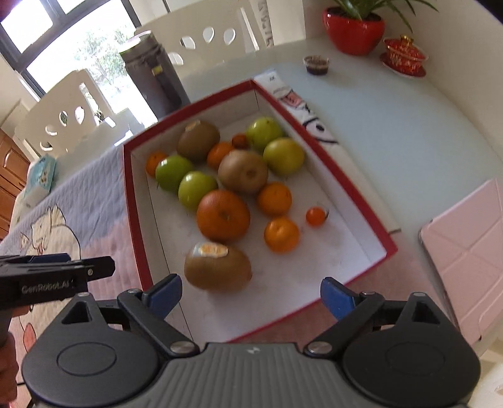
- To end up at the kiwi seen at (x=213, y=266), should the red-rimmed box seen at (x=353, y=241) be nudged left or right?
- Left.
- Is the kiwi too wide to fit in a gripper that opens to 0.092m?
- No.
